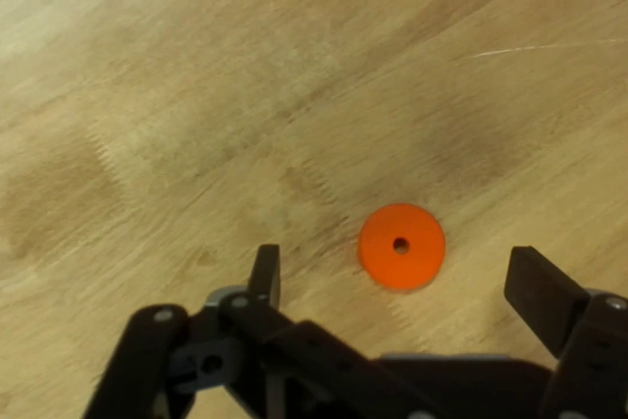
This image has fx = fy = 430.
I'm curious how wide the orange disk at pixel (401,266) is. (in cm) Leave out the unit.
3.9
